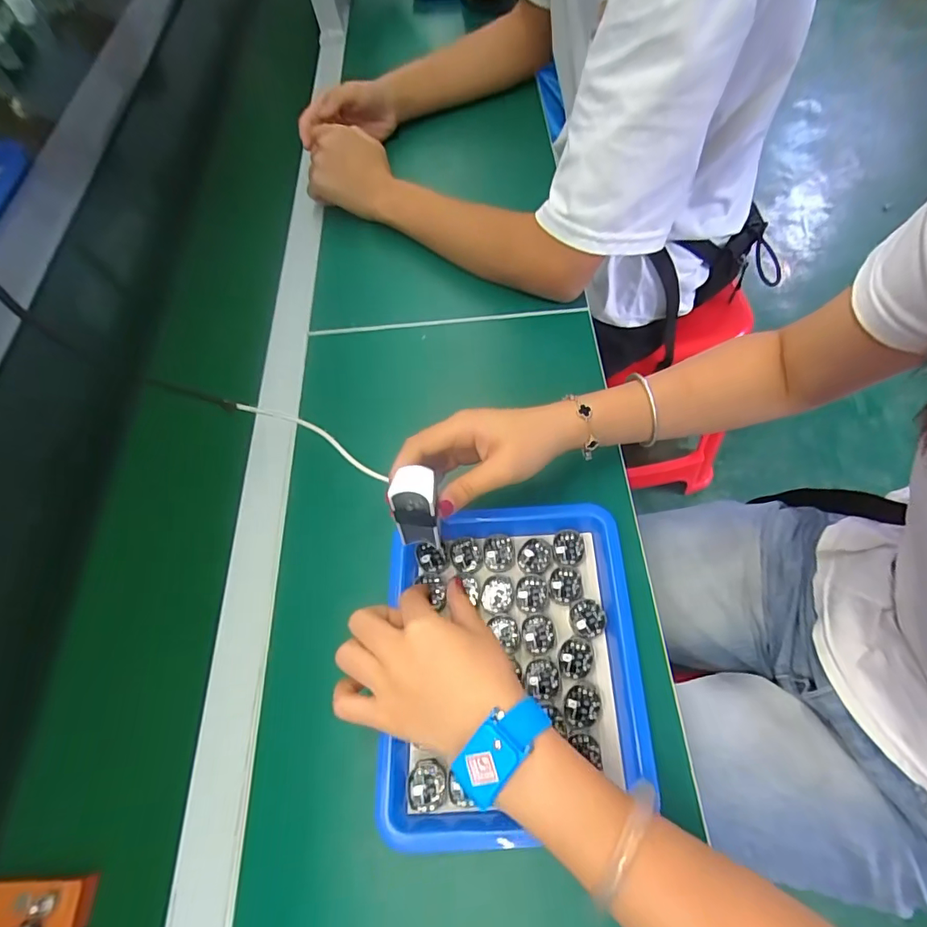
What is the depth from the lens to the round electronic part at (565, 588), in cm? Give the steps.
Opposite edges: (566, 566), (566, 605)
True size across the view ≈ 2.9 cm
Size in pixels = 605 - 566 = 39 px
Focal length ≈ 490 px
Depth = focal length × true size / size in pixels = 490 × 2.9 / 39 = 36.4 cm
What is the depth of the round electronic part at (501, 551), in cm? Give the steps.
Opposite edges: (499, 535), (499, 572)
True size across the view ≈ 2.9 cm
Size in pixels = 572 - 535 = 37 px
Depth = focal length × true size / size in pixels = 490 × 2.9 / 37 = 38.4 cm
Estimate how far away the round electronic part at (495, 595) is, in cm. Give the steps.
Opposite edges: (496, 574), (496, 615)
True size across the view ≈ 3.1 cm
Size in pixels = 615 - 574 = 41 px
Depth = focal length × true size / size in pixels = 490 × 3.1 / 41 = 37.0 cm
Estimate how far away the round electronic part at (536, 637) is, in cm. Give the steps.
Opposite edges: (537, 614), (537, 654)
True size across the view ≈ 2.9 cm
Size in pixels = 654 - 614 = 40 px
Depth = focal length × true size / size in pixels = 490 × 2.9 / 40 = 35.5 cm
